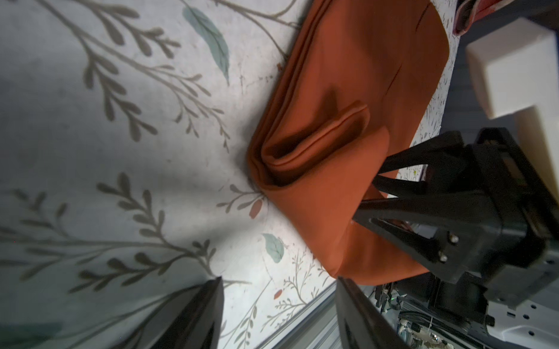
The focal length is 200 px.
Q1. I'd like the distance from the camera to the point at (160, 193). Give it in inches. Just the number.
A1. 2.9

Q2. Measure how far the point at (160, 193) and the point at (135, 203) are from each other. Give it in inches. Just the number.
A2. 0.3

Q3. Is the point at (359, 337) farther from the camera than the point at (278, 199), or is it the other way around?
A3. point at (278, 199)

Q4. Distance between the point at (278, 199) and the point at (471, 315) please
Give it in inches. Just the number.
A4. 17.0

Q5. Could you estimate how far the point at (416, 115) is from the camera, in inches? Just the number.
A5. 11.2

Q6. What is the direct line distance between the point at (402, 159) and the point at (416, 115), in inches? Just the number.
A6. 5.9

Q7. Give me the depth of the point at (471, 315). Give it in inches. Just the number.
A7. 12.9

